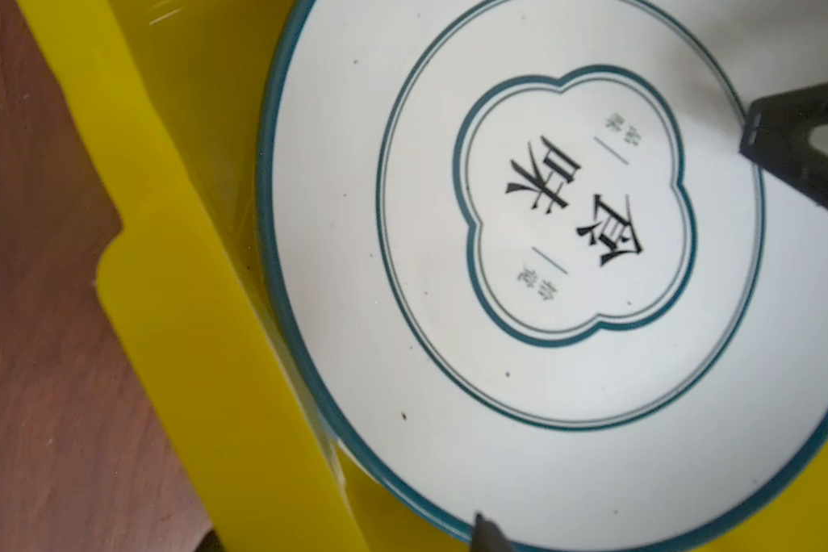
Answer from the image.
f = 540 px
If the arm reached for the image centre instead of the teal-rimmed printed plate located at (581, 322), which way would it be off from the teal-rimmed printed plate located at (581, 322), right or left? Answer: left
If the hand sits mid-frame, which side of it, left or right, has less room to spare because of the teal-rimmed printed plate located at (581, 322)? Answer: right
